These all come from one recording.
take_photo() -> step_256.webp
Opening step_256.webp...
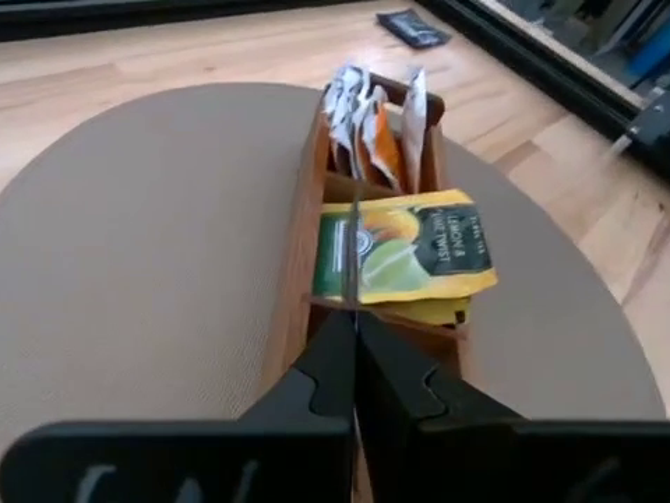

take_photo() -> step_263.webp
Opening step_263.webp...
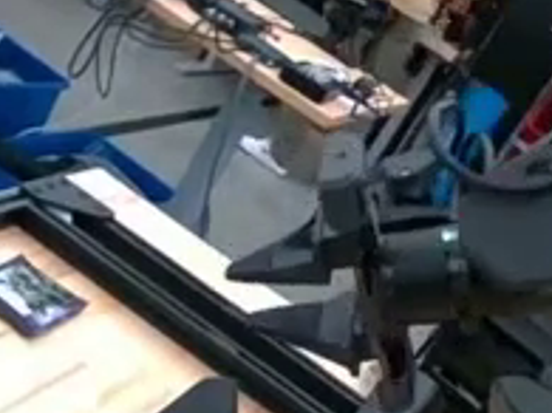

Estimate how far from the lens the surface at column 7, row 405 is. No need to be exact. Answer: 530 millimetres.
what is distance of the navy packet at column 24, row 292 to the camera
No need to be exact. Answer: 633 millimetres.
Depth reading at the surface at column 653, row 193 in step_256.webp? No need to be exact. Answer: 448 millimetres.
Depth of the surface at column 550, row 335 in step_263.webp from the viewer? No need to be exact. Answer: 601 millimetres.
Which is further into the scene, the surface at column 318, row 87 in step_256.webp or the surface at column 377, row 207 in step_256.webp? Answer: The surface at column 318, row 87 in step_256.webp.
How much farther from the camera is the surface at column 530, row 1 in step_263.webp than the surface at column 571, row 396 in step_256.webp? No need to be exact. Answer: 3893 millimetres.
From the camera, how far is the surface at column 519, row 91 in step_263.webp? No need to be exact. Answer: 4113 millimetres.
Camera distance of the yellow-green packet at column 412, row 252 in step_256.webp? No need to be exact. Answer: 196 millimetres.
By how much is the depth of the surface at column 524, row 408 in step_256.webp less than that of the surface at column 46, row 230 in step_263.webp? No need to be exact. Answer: 477 millimetres.
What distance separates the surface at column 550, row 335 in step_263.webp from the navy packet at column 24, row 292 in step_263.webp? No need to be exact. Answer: 358 millimetres.
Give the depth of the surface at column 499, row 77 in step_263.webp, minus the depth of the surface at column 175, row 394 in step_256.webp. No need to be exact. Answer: 3961 millimetres.
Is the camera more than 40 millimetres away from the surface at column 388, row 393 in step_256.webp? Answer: Yep.
